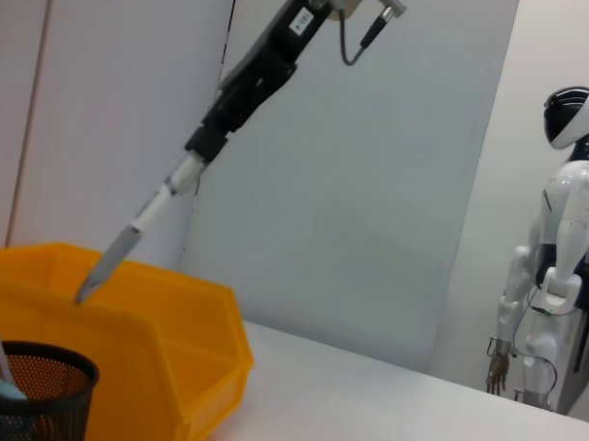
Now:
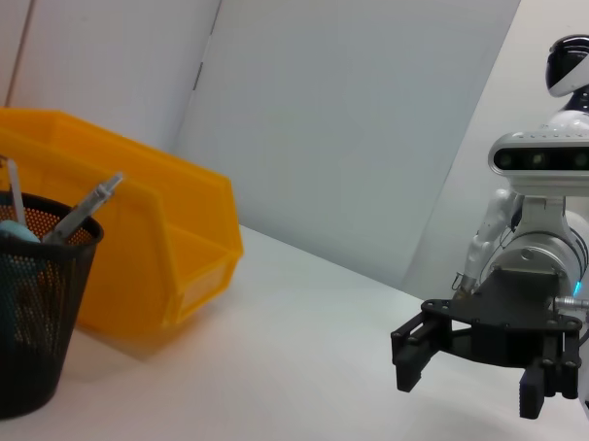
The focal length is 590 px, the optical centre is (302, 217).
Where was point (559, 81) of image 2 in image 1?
[559, 133]
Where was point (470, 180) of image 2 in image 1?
[488, 240]
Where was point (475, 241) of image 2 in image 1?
[503, 302]
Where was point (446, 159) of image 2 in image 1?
[453, 233]
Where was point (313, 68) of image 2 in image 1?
[308, 161]
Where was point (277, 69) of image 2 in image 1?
[274, 166]
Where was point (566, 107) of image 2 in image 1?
[570, 158]
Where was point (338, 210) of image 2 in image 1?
[352, 297]
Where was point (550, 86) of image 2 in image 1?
[551, 140]
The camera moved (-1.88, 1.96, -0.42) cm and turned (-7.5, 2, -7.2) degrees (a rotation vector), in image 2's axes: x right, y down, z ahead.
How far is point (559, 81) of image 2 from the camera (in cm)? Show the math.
Match in image 1: (559, 133)
Lens distortion: small
With the camera's turn undone = (559, 133) rotated by (7.5, -2, 7.2) degrees = (554, 87)
Disparity in y = 87 - 81 = 6 px, too small to triangulate
Depth ≈ 195.2 cm
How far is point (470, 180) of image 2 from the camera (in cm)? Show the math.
Match in image 1: (488, 240)
Lens distortion: small
With the camera's turn undone = (488, 240) rotated by (7.5, -2, 7.2) degrees = (466, 185)
Disparity in y = 185 - 180 = 5 px, too small to triangulate
Depth ≈ 262.6 cm
